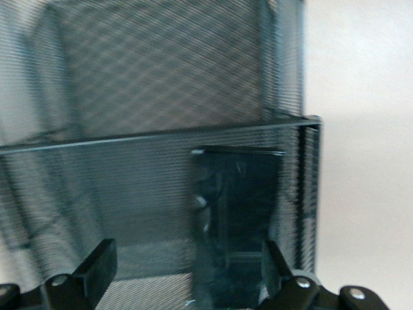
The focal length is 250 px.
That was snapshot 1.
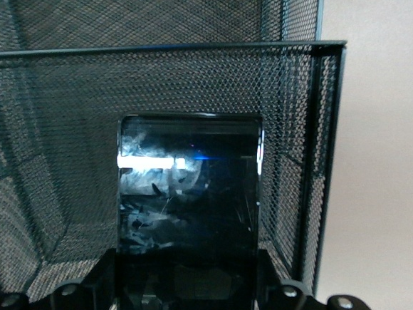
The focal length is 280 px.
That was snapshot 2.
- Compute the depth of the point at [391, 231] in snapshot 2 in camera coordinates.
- 389 mm
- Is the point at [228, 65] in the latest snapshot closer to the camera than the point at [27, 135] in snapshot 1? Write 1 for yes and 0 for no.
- 0
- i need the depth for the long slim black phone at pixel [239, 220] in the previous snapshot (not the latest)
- 211 mm
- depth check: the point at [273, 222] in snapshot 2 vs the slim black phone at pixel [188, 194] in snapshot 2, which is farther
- The point at [273, 222] in snapshot 2
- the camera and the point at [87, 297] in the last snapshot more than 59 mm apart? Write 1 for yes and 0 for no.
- 1
